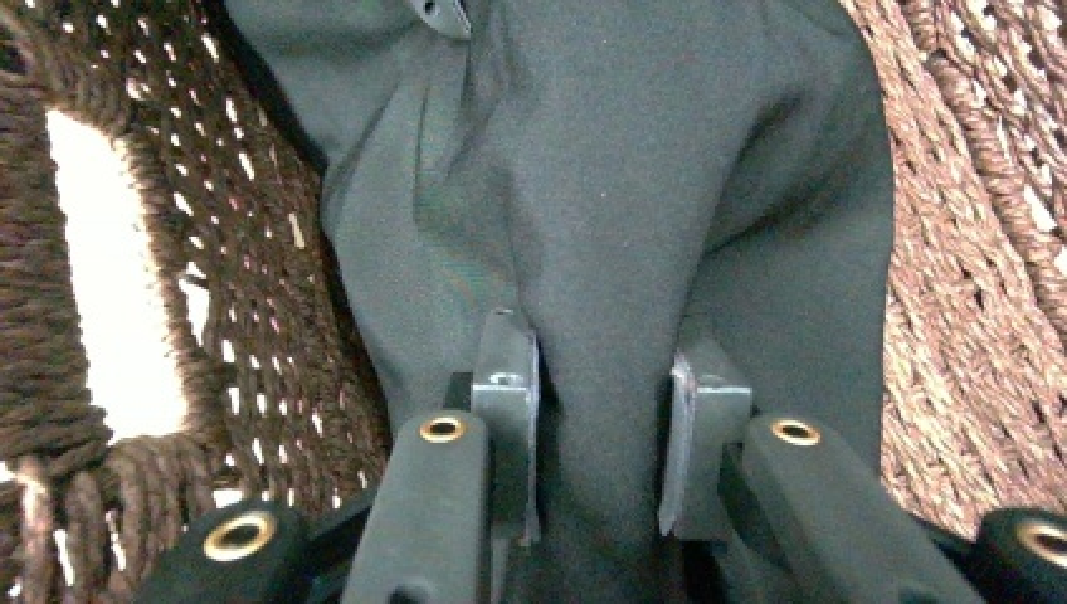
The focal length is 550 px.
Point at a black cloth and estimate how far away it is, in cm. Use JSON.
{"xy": [610, 169], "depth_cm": 8.2}
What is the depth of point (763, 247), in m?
0.103
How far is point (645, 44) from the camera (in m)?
0.084
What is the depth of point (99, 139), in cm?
12.8
